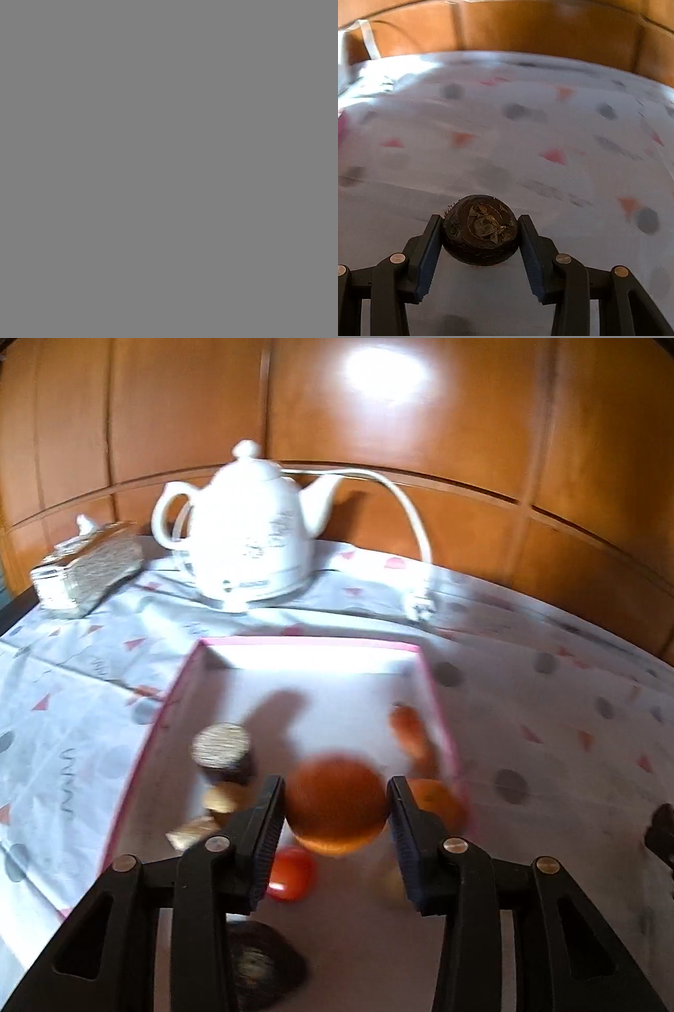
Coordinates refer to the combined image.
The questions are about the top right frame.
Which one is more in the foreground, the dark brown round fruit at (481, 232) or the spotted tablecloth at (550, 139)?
dark brown round fruit
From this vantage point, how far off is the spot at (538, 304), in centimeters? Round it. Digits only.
11
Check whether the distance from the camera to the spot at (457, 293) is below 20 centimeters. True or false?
true
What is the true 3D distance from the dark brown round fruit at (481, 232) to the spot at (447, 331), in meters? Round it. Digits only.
0.07
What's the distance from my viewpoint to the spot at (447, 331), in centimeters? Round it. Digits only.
9
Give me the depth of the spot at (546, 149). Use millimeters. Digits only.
215
